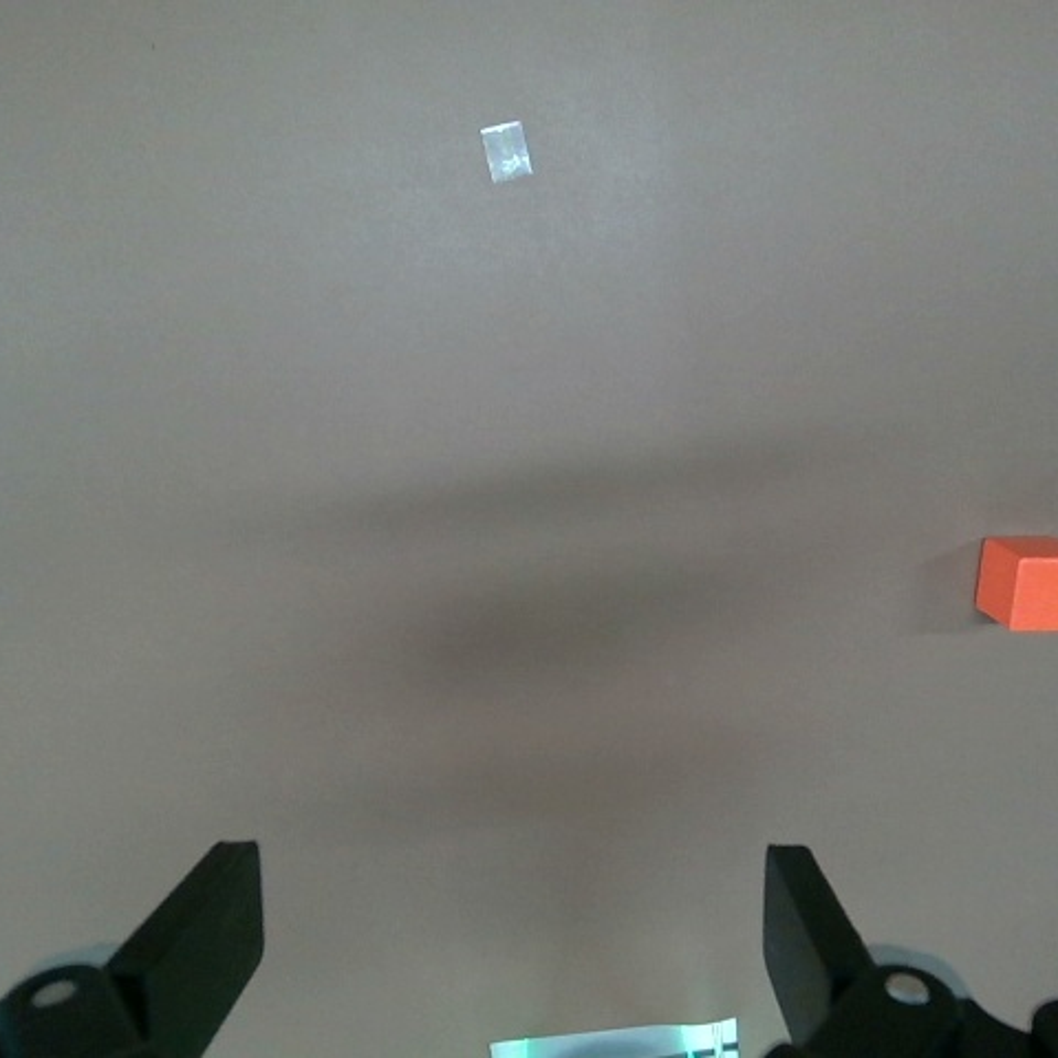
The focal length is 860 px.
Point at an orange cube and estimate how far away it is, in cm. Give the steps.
Position in the image: (1037, 578)
Edge pixels: (1037, 536), (1037, 631)
Span in the image = 631 - 536 = 95 px
True span ≈ 6.2 cm
Distance = focal length × true span / span in the image = 860 × 6.2 / 95 = 56.1 cm
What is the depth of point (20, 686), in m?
0.571
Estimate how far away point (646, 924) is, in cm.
63.9
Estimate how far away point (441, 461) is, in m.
0.541
